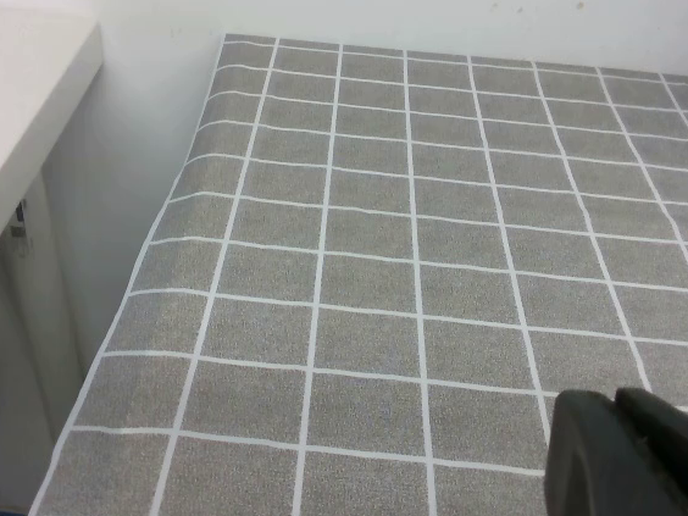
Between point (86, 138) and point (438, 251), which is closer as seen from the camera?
point (438, 251)

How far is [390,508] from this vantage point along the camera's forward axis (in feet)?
0.932

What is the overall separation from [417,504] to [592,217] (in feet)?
0.796

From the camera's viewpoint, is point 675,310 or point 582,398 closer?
point 582,398

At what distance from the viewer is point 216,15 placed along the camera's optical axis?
584 mm

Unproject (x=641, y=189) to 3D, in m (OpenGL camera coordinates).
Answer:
(0.192, 0.044, -0.488)

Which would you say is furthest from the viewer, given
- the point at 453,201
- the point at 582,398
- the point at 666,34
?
the point at 666,34

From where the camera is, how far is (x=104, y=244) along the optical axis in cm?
72.7

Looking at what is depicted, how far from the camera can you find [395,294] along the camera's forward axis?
38.3 centimetres

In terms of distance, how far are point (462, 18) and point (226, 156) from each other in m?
0.246

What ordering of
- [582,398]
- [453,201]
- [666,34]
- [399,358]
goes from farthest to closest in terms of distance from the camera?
[666,34] → [453,201] → [399,358] → [582,398]

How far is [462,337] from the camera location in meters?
0.363

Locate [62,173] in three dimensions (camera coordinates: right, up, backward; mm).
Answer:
(-259, 78, -673)

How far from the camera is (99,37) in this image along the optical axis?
57.1cm

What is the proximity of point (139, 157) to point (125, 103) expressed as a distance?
0.055 metres

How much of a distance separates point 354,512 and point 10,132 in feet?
0.982

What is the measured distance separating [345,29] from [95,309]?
1.320 feet

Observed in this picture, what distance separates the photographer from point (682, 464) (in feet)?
0.296

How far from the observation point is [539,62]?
62.5cm

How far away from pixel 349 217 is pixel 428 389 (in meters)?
0.136

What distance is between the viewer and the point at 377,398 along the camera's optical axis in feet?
1.071

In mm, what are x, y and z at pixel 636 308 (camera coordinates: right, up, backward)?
(152, -26, -391)

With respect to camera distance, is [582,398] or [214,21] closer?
[582,398]
